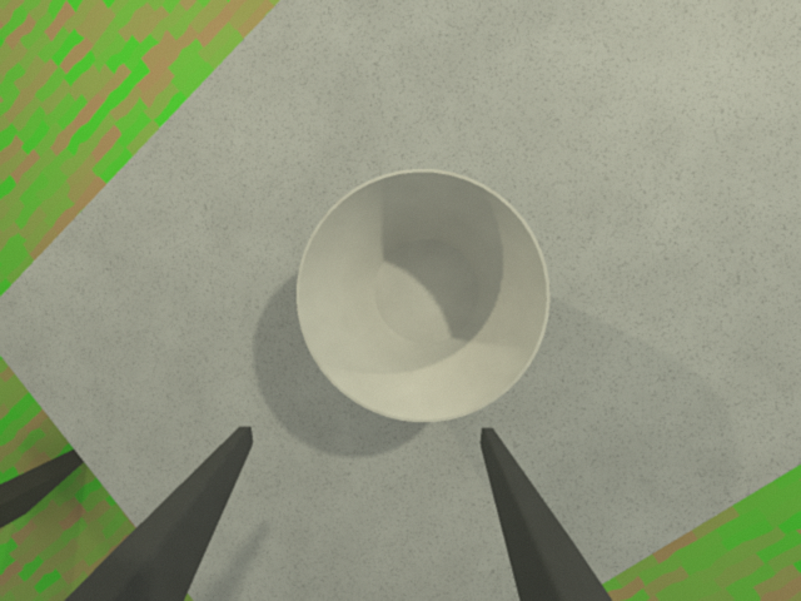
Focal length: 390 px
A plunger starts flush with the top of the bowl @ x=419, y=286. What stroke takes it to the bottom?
~7.5 centimetres
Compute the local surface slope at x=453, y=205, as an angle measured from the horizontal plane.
~63°
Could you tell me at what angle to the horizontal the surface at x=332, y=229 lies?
~65°
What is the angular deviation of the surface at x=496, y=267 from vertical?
~28°
